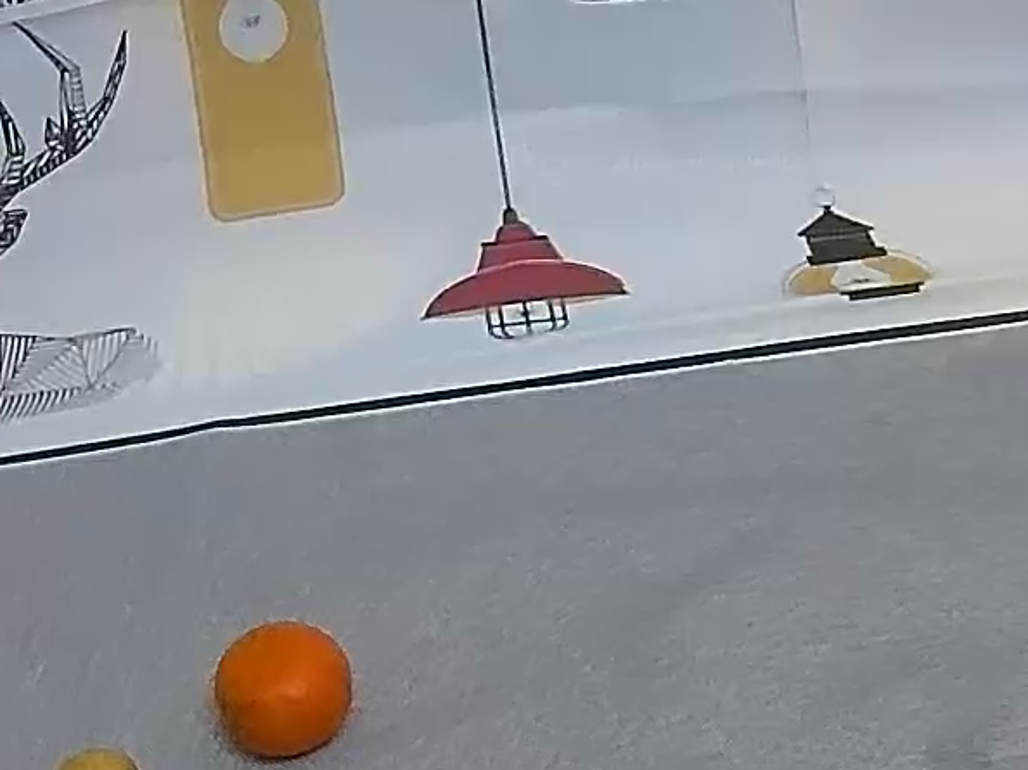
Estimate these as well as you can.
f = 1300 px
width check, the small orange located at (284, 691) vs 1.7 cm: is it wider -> Yes
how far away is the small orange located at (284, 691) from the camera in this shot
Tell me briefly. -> 35.6 cm or so.
